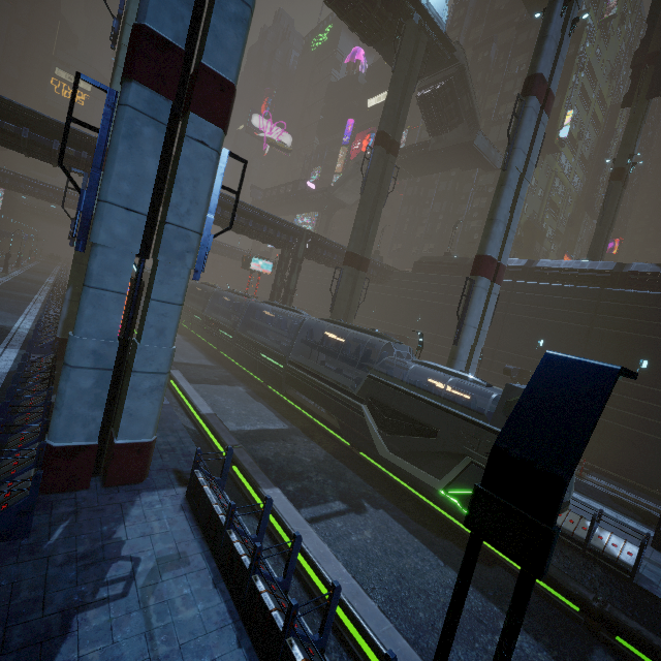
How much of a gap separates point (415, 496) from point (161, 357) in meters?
11.1

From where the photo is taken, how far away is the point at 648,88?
25.6m

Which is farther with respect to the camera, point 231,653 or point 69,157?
point 69,157

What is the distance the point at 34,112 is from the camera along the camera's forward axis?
18031mm

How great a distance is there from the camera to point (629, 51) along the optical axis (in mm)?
50219

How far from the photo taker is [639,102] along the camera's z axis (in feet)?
84.6

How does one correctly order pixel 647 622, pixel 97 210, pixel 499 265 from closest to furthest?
1. pixel 97 210
2. pixel 647 622
3. pixel 499 265

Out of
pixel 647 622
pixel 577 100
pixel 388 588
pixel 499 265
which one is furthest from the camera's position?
pixel 577 100

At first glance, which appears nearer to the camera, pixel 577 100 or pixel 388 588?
pixel 388 588

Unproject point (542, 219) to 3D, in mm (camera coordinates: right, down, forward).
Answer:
(27634, -14456, 43031)

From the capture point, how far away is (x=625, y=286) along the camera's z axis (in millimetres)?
22734

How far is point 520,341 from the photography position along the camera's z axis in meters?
27.1

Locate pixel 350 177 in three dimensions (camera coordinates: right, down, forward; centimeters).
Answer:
(302, -2297, 4950)

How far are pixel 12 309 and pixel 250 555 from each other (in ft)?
92.6

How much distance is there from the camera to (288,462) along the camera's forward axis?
14031 mm

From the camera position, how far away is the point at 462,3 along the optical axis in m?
49.7

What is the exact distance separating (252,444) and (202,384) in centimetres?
821

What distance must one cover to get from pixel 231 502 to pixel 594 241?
1277 inches

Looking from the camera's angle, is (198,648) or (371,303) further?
(371,303)

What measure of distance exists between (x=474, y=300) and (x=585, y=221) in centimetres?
5300

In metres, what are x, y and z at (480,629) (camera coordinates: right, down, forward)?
(3.69, 7.35, 8.12)

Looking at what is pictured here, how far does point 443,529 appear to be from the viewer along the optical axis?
12016mm

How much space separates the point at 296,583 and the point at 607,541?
10.3m
